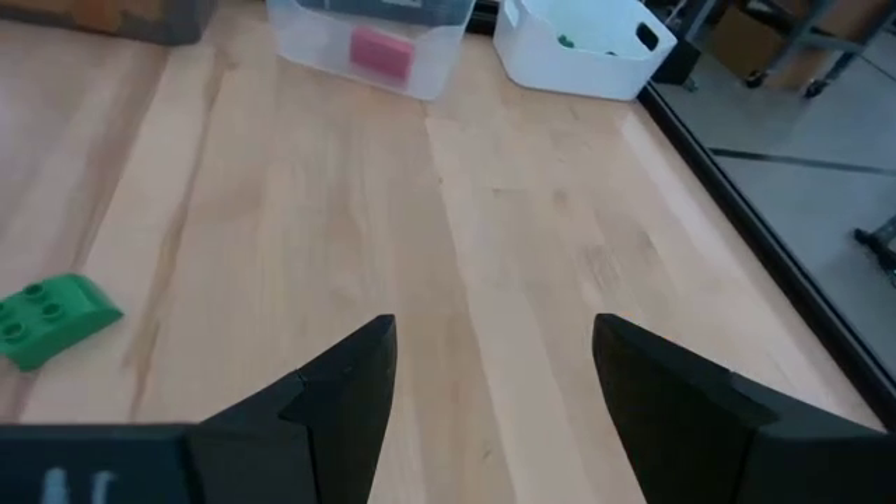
If a banner gradually covered the image from the bottom up, which of the green block located at (60, 310) or the red block located at (381, 51) would be hidden first? The green block.
Would the NumPy slice img[:, :img.shape[1] // 2] include the green block located at (60, 310)? Yes.
After the wrist spins the camera half a turn around its viewing axis, where would the red block located at (381, 51) be relative to the green block located at (60, 310): left or right? Left.
Which would a tape measure from the camera show a smaller reading for, the green block located at (60, 310) or the red block located at (381, 51)? The green block.
To bring the camera into contact with one of the red block located at (381, 51) or the green block located at (60, 310), which needs more travel? The red block.
